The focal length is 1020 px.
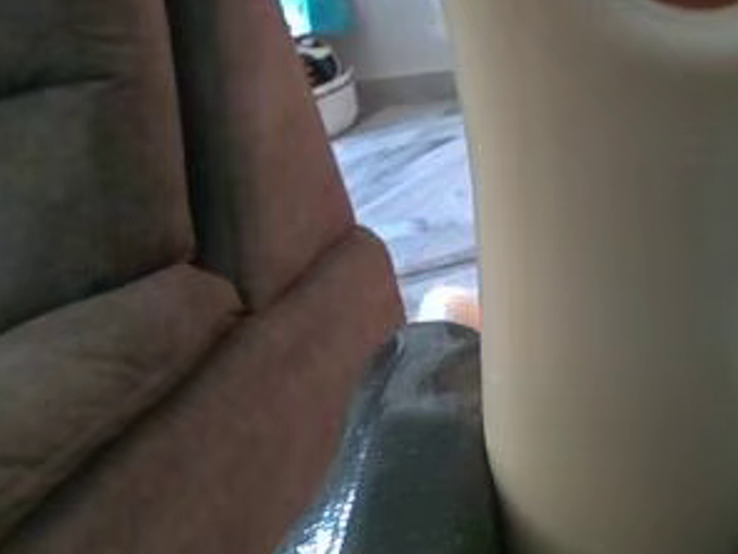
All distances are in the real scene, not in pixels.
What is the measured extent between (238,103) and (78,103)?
0.471 feet

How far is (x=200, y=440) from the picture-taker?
90.4 centimetres

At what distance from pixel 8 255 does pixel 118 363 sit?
143mm

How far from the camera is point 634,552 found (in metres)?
0.063

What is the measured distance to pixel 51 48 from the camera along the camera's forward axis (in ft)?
2.911

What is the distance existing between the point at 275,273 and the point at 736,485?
941 mm

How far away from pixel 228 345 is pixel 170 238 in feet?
0.352

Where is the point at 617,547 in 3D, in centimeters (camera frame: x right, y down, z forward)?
(1.6, 1.7, 6.3)

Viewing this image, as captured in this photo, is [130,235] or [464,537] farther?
[130,235]

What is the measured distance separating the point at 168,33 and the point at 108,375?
307mm

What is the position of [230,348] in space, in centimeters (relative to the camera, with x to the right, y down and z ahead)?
(-12.1, 6.4, 94.5)

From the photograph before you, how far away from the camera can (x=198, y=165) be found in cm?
96.6

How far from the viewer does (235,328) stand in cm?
95.8

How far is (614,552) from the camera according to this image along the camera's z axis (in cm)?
6.3

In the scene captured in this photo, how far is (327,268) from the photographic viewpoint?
1.049 meters

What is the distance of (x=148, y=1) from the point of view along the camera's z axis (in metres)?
0.918

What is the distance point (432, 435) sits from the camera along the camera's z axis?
0.068m

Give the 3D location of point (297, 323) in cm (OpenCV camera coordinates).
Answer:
(-6.5, 4.4, 100.2)
